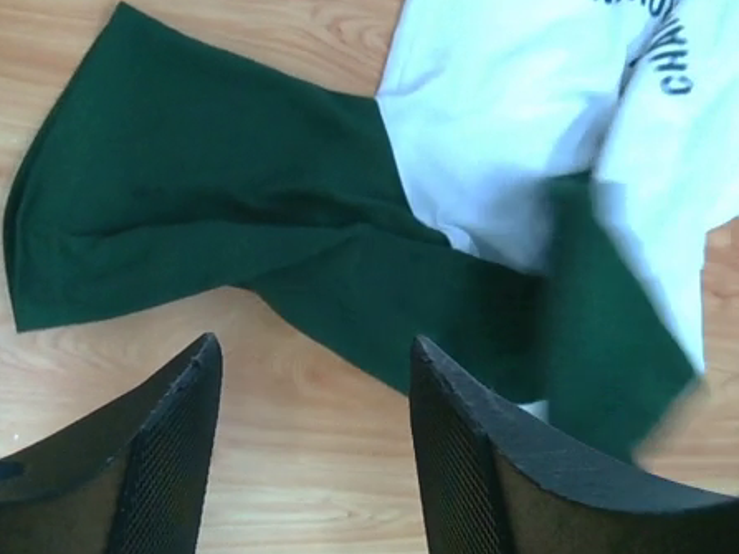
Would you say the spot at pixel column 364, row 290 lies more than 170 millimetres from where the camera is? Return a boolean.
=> true
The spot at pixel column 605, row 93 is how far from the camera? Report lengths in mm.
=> 482 millimetres
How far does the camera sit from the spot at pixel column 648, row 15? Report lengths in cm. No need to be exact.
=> 50 centimetres
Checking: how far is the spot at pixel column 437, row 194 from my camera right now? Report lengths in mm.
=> 416 millimetres
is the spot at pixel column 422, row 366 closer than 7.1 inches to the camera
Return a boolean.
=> true
